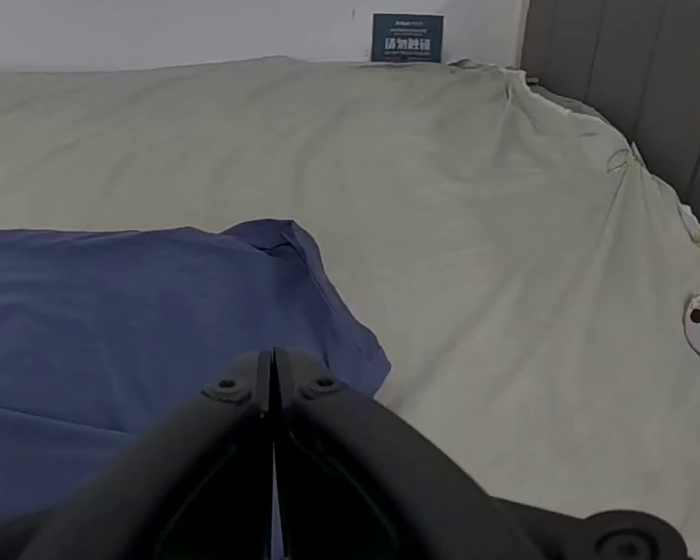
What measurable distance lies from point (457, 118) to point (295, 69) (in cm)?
39.8

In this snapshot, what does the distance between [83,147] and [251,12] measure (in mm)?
573

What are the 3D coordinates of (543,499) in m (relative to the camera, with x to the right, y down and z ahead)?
(0.138, 0.163, 0.323)

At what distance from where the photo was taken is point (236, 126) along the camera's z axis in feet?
2.39

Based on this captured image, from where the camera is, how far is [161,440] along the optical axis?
76 millimetres

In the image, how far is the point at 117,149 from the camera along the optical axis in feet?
2.09

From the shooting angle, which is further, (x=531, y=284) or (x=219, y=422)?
(x=531, y=284)

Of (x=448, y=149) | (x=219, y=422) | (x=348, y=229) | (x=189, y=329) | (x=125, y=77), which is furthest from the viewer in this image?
(x=125, y=77)

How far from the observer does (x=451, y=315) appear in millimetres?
451

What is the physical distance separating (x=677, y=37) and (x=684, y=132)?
0.434ft

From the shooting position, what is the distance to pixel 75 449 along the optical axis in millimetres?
315

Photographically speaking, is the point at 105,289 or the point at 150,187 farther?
the point at 150,187

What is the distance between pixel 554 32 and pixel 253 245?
2.572 feet

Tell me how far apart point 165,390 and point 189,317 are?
0.07m

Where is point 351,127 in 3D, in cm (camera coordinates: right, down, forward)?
(0.4, -23.5, 73.7)

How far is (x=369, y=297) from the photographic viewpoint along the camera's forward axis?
46.3cm

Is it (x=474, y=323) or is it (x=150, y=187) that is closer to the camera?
(x=474, y=323)

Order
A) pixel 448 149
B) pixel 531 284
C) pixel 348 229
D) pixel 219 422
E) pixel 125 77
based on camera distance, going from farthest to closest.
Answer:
1. pixel 125 77
2. pixel 448 149
3. pixel 348 229
4. pixel 531 284
5. pixel 219 422

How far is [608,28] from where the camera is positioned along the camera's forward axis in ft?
2.25

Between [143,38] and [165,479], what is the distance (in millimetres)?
1181

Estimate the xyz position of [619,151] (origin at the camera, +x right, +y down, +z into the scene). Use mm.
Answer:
(403, -163, 648)

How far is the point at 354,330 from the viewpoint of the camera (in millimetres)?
407

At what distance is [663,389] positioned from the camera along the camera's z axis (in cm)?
38.7
